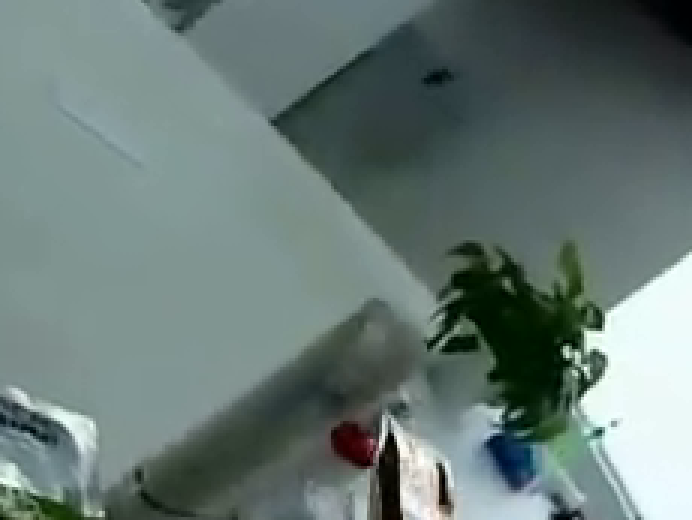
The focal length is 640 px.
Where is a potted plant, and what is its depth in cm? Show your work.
Position in the image: (494, 317)
Edge pixels: (517, 263), (517, 437)
Size in pixels = 437 - 263 = 174 px
Actual size ≈ 33.1 cm
Depth = focal length * actual size / size in pixels = 640 * 33.1 / 174 = 121.7 cm
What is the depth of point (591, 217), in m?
2.771
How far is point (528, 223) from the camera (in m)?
2.921
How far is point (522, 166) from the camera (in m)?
3.054
